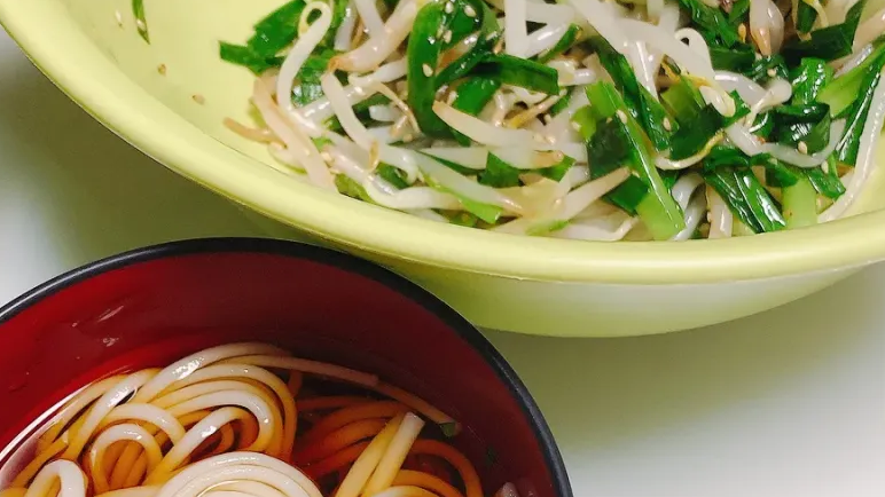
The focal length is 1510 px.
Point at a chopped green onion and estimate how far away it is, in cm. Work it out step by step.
Location: (640, 159)
Endpoints: (601, 84), (674, 235)
Size in the image = √((674 - 601)² + (235 - 84)²) = 168 px
Physical size ≈ 3.7 cm
Depth = focal length × physical size / size in the image = 1510 × 3.7 / 168 = 33.3 cm
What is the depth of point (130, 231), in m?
0.367
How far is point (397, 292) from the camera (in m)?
0.303
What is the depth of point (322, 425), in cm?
34.5
